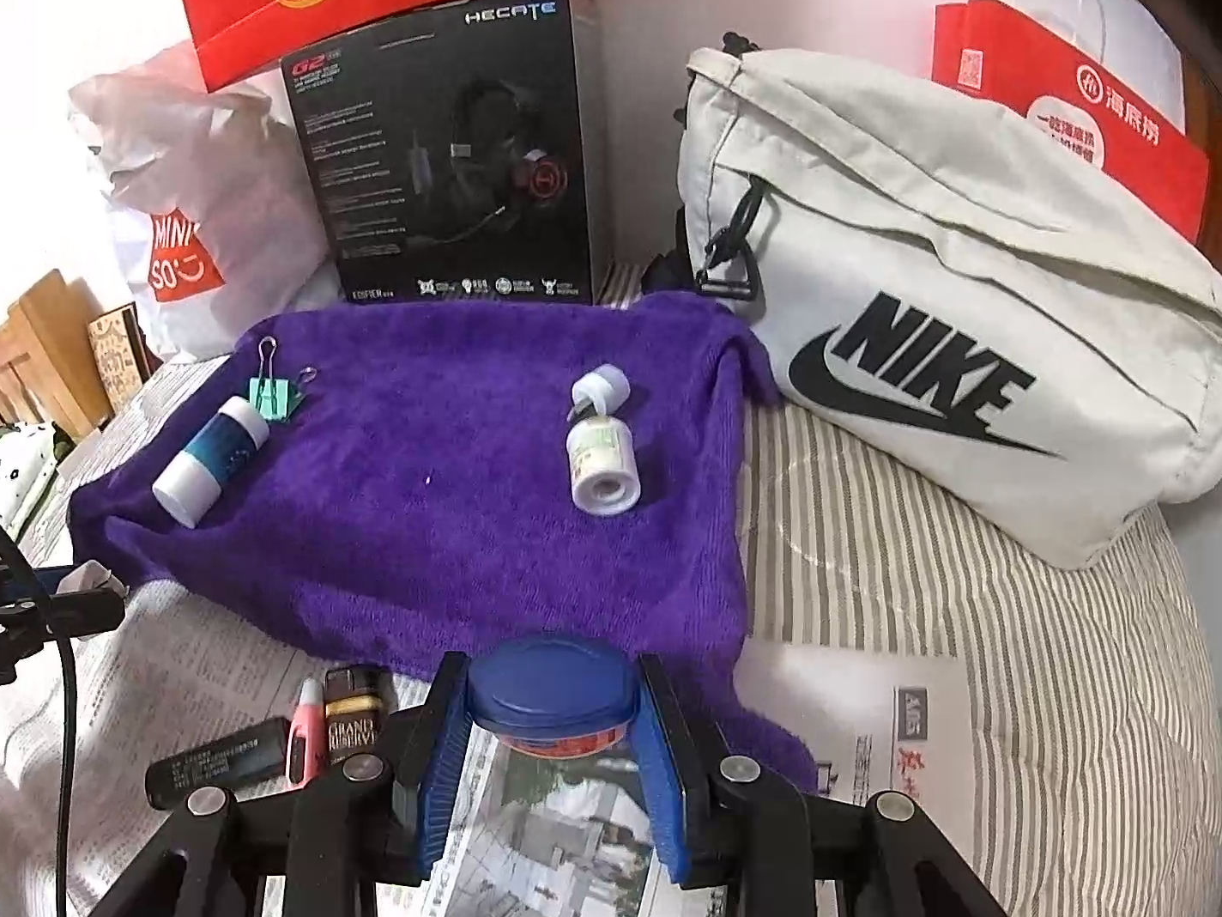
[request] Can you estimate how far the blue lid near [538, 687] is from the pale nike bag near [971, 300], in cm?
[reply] 22.7
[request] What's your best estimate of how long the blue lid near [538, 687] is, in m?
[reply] 0.035
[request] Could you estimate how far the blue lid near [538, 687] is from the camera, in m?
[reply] 0.101
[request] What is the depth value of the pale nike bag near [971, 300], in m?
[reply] 0.153
